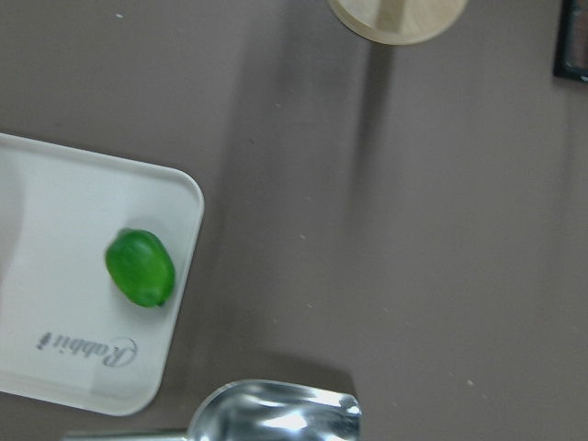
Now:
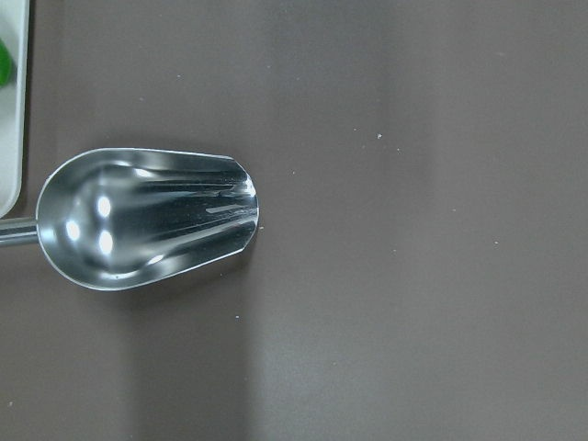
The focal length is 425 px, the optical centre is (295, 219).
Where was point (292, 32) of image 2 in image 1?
[410, 286]
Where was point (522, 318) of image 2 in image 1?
out of view
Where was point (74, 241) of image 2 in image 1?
out of view
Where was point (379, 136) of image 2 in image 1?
[473, 385]
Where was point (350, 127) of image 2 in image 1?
[449, 373]
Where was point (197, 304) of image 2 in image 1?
out of view
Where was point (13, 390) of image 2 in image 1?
out of view
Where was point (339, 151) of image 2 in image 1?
[438, 392]
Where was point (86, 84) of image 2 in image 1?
[232, 301]
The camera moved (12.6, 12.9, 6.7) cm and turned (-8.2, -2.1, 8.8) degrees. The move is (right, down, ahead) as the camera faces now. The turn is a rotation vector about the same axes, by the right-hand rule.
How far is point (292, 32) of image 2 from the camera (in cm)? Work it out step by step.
Same point in image 1: (410, 286)
Lens distortion: small
Corrected for the turn = (410, 286) rotated by (8.2, 2.1, -8.8) degrees = (430, 206)
Disparity in y = 206 − 32 = 174 px
Pixels from centre = 206 − 219 = -13 px
Depth = (focal length × move down − pixels from centre × move ahead) / disparity = (425 × 12.9 − (-13) × 6.7) / 174 = (5482.5 − (-87.1)) / 174 = 5569.6 / 174 = 32.0 cm
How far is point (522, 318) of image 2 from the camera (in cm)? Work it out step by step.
Same point in image 1: out of view, so can't triangulate
Depth by eye ≈ 32.3 cm
